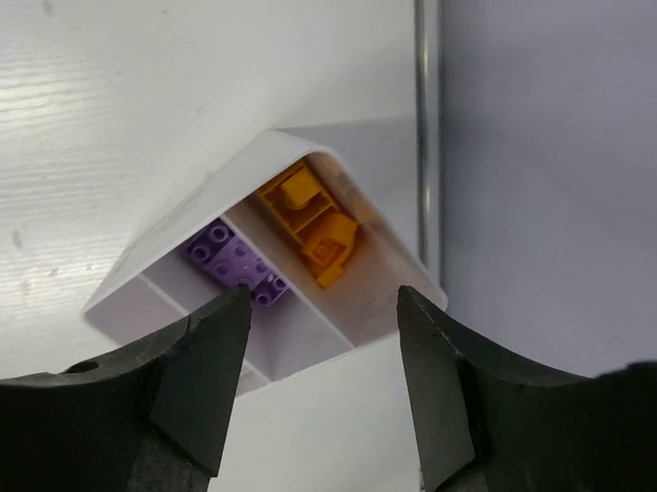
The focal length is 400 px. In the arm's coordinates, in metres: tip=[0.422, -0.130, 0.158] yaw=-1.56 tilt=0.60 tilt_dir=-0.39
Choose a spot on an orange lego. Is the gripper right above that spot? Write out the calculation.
Orange lego: at (314, 231)
Going straight down, the gripper lands at: (287, 224)
Offset right in the picture ≈ 0.017 m
Offset up in the picture ≈ -0.006 m
Picture right, in the arm's axes = (cos(yaw), sin(yaw)) = (cos(-1.56), sin(-1.56)) = (0.011, -1.000)
Picture up, in the arm's axes = (-sin(yaw), cos(yaw)) = (1.000, 0.011)
Move = offset right × picture right + offset up × picture up = 0.017 × (0.011, -1.000) + (-0.006) × (1.000, 0.011) = (-0.006, -0.017) m
Goal = tip + move = (0.422, -0.130) + (-0.006, -0.017) = (0.416, -0.147) m
Distance to move = √((-0.006)² + (-0.017)²) = 0.018 m
Lined up (within 0.02 m)? 0.018 < 0.02, so yes
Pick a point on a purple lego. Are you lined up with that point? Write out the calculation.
Purple lego: at (236, 263)
Going straight down, the gripper lands at: (287, 224)
Offset right in the picture ≈ -0.031 m
Offset up in the picture ≈ -0.022 m
Picture right, in the arm's axes = (cos(yaw), sin(yaw)) = (cos(-1.56), sin(-1.56)) = (0.011, -1.000)
Picture up, in the arm's axes = (-sin(yaw), cos(yaw)) = (1.000, 0.011)
Move = offset right × picture right + offset up × picture up = -0.031 × (0.011, -1.000) + (-0.022) × (1.000, 0.011) = (-0.022, 0.031) m
Goal = tip + move = (0.422, -0.130) + (-0.022, 0.031) = (0.400, -0.099) m
Distance to move = √((-0.022)² + 0.031²) = 0.038 m
Lined up (within 0.02 m)? 0.038 ≥ 0.02, so no
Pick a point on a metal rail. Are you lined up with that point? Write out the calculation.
Metal rail: at (426, 133)
Going straight down, the gripper lands at: (287, 224)
Offset right in the picture ≈ 0.114 m
Offset up in the picture ≈ 0.047 m
Picture right, in the arm's axes = (cos(yaw), sin(yaw)) = (cos(-1.56), sin(-1.56)) = (0.011, -1.000)
Picture up, in the arm's axes = (-sin(yaw), cos(yaw)) = (1.000, 0.011)
Move = offset right × picture right + offset up × picture up = 0.114 × (0.011, -1.000) + 0.047 × (1.000, 0.011) = (0.048, -0.113) m
Goal = tip + move = (0.422, -0.130) + (0.048, -0.113) = (0.470, -0.243) m
Distance to move = √(0.048² + (-0.113)²) = 0.123 m
Lined up (within 0.02 m)? 0.123 ≥ 0.02, so no
